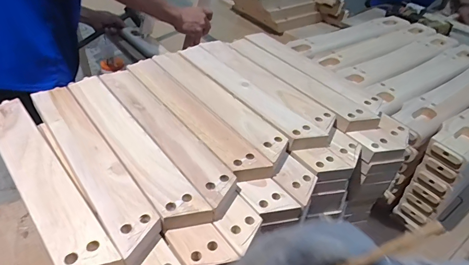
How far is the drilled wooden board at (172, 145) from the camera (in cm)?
41.9
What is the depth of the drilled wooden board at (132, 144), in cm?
39.6
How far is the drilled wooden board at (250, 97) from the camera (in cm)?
49.0
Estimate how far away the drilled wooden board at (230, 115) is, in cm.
47.0
